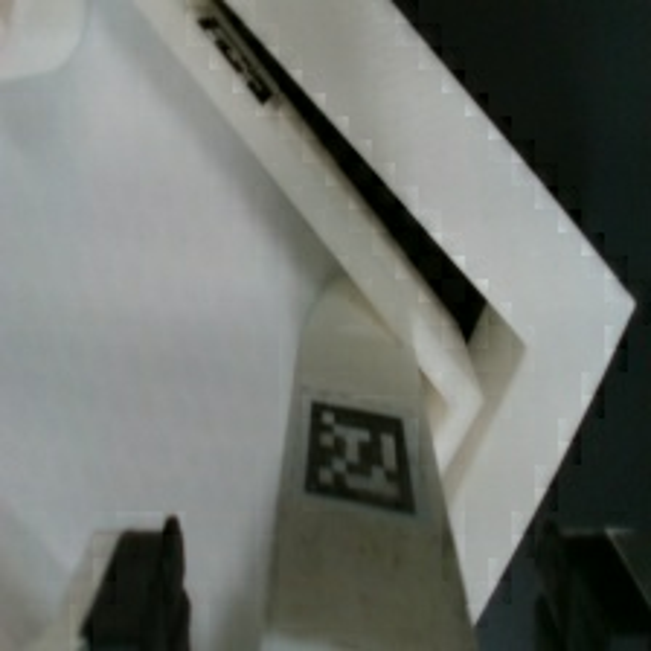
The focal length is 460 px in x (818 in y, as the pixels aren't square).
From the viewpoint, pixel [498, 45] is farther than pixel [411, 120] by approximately 2.1 centimetres.
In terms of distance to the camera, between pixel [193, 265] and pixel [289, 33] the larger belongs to pixel [193, 265].
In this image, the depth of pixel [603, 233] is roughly 13.9 centimetres.
